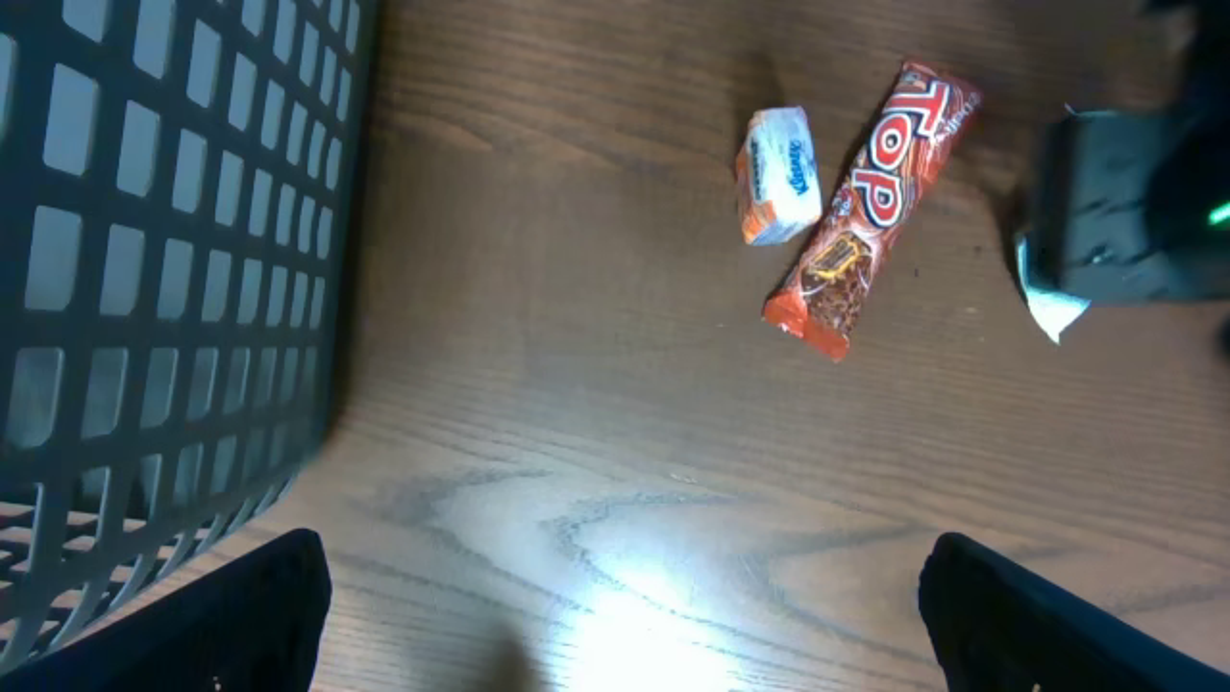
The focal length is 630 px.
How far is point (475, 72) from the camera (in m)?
0.370
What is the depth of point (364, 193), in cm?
37.1
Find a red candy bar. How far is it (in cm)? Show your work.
Location: (813, 306)
Edge pixels: (801, 336), (950, 78)
Apparent span = sqrt((950 - 801)^2 + (336 - 78)^2) = 298 px
True span: about 16.3 cm
Distance from the camera = focal length * true span / apparent span = 630 * 16.3 / 298 = 34.5 cm
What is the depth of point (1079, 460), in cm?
35.3
